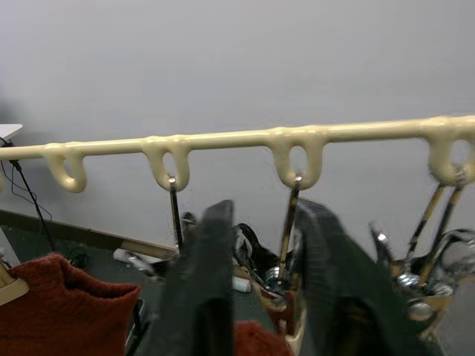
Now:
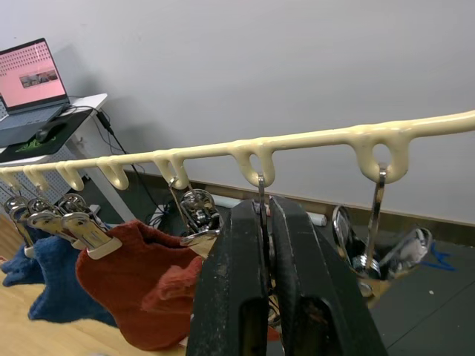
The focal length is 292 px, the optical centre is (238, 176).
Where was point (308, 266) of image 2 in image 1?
on the gripper
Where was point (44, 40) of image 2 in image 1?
out of view
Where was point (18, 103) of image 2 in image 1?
out of view
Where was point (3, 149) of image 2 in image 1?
out of view
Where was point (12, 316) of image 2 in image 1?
out of view
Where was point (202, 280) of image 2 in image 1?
on the gripper
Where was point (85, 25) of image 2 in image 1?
[13, 48]
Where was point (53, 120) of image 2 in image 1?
out of view
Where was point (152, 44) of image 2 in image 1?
[90, 83]
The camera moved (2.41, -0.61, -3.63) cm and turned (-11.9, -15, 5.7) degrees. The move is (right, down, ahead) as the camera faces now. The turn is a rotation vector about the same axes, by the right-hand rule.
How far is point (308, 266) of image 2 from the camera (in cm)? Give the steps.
Match in image 1: it moves with the camera, so can't triangulate
Estimated depth ≈ 6.4 cm
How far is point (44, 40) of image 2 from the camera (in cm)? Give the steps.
Match in image 1: out of view, so can't triangulate
Estimated depth ≈ 96.4 cm
